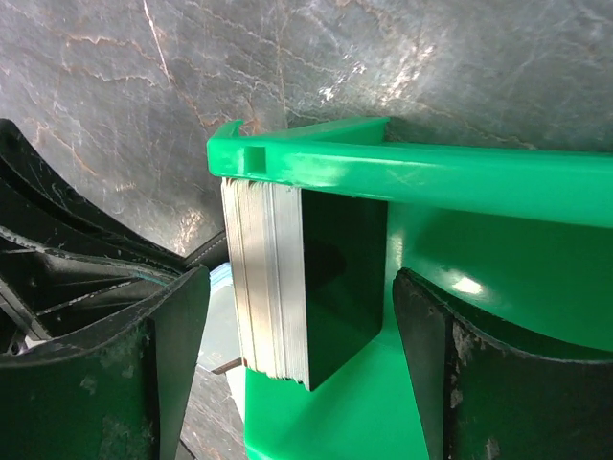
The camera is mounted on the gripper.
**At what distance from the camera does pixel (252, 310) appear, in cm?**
I'd say 15 centimeters.

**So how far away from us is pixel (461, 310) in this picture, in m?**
About 0.10 meters from the camera.

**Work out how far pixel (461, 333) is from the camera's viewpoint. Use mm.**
Roughly 86 millimeters.

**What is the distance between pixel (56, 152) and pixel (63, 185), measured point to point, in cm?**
About 17 centimeters.

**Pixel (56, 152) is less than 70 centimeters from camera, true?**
yes

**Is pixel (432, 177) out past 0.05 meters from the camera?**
yes

